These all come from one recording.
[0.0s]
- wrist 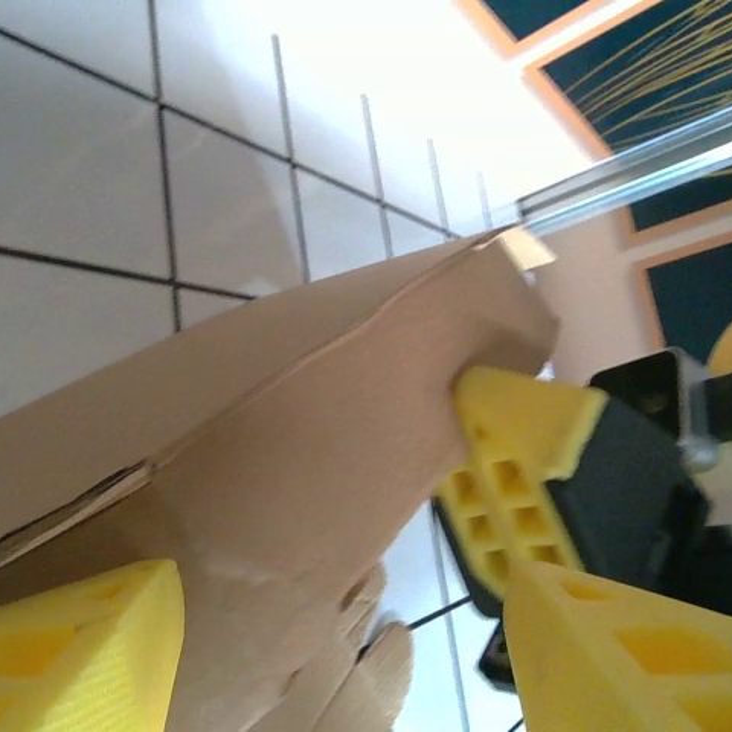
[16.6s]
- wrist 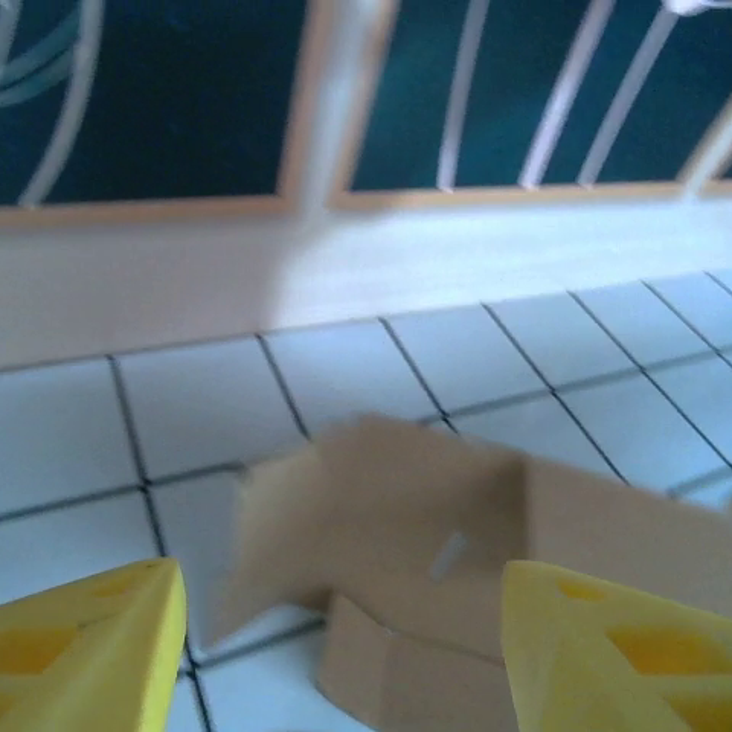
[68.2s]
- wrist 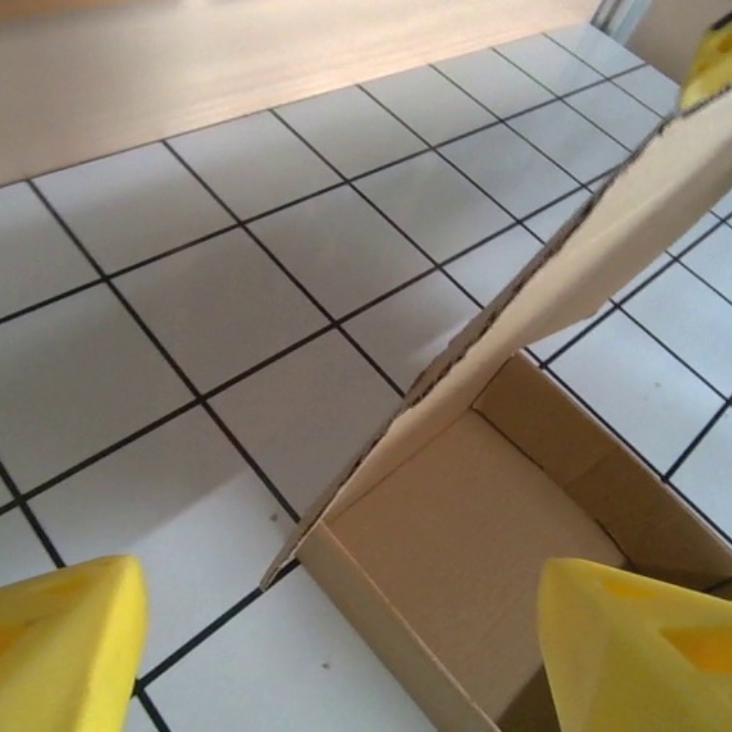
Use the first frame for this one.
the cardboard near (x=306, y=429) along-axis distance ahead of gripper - 3.9 cm
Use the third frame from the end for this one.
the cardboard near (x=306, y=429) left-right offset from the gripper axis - Left by 0.7 cm
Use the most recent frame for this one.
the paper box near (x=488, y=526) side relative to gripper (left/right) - Right
